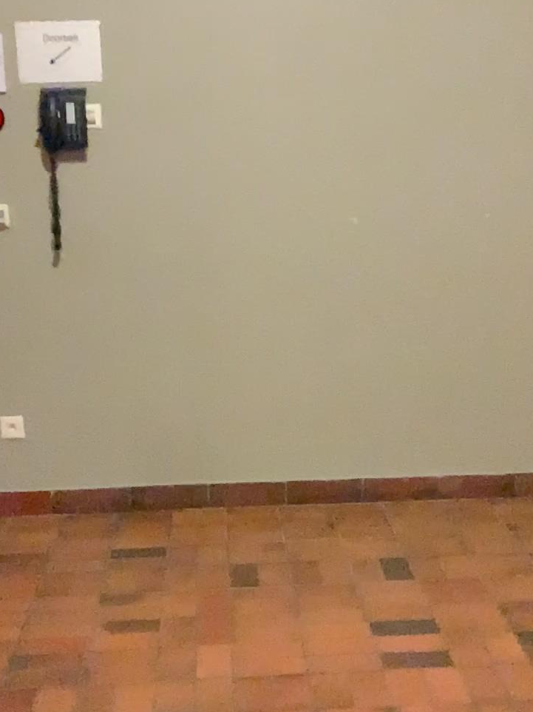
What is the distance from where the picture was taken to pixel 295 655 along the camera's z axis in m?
3.30

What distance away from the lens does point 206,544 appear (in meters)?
4.16

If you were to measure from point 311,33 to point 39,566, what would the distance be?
6.91ft

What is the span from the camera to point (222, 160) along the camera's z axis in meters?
4.34

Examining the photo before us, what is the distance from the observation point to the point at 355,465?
461 centimetres

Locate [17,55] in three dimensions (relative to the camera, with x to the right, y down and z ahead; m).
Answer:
(-0.89, -1.07, 4.22)

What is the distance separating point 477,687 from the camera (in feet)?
10.0

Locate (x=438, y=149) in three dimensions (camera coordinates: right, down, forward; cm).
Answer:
(64, -76, 436)

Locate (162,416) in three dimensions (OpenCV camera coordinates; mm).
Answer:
(-399, 230, 4522)

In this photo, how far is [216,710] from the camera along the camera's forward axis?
9.82 ft

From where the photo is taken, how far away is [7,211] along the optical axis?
4333mm

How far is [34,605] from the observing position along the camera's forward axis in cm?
367

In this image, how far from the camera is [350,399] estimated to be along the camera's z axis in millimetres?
4540
